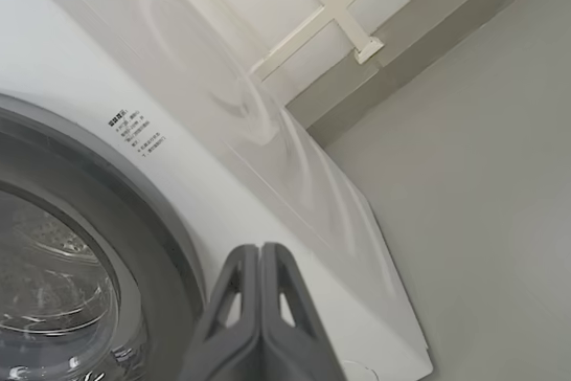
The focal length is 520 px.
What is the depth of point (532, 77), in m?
0.919
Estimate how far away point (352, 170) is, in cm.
118.2
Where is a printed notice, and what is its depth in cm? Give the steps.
Pixel: (130, 122)
Edges: (118, 111), (155, 149)
Size in the image = √((155 − 118)² + (149 − 111)²) = 53 px
Real size ≈ 4.6 cm
Distance from the camera = focal length × real size ÷ size in the image = 520 × 4.6 ÷ 53 = 45.1 cm
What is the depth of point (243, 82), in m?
0.763
